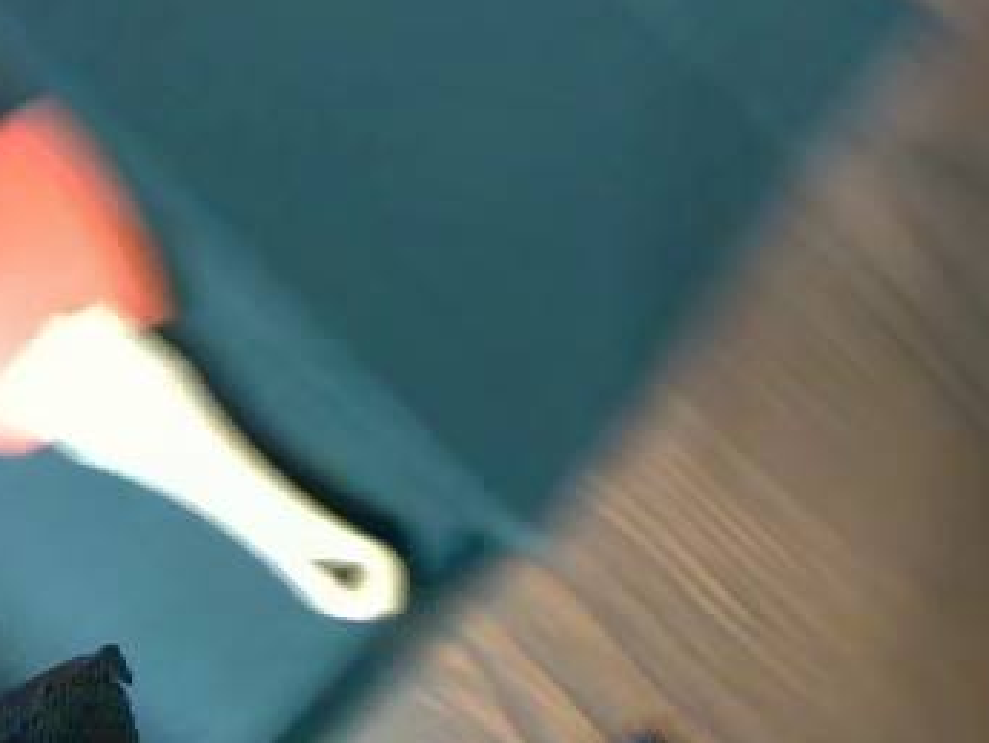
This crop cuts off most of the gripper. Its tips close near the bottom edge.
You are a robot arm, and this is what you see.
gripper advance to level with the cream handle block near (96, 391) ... 18.6 cm
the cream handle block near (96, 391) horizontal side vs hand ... Left
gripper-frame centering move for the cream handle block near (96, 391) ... 14.6 cm left, 4.7 cm down
